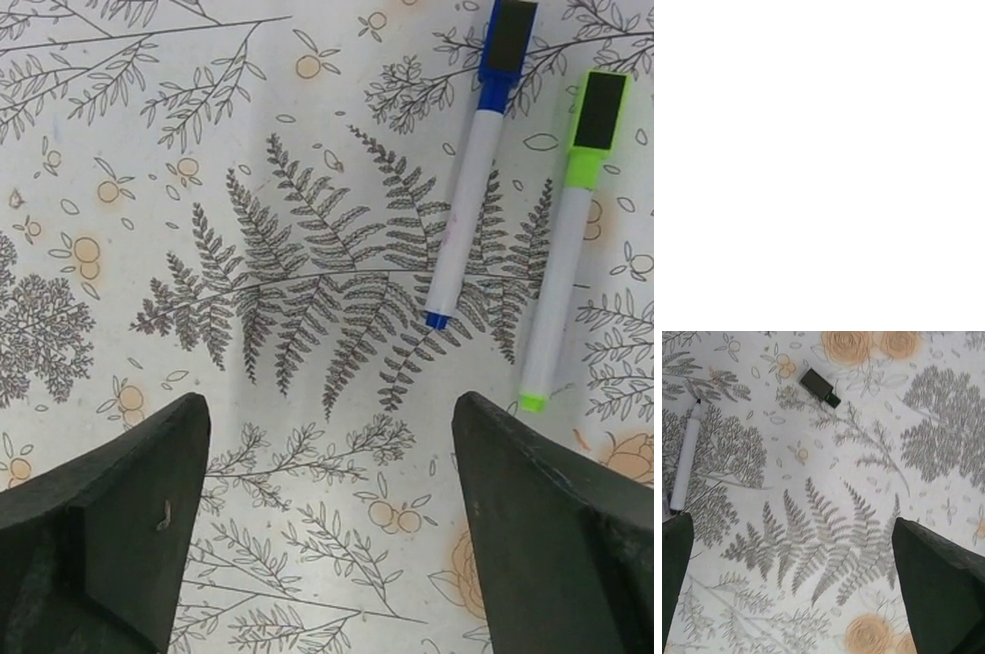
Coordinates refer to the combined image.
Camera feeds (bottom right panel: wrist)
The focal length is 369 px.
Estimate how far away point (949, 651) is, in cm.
9.6
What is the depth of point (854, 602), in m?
0.296
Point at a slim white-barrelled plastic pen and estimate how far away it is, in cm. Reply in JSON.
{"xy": [685, 457], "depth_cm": 26.3}
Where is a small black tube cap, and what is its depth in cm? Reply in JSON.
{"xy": [819, 387], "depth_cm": 26.7}
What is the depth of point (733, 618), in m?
0.286
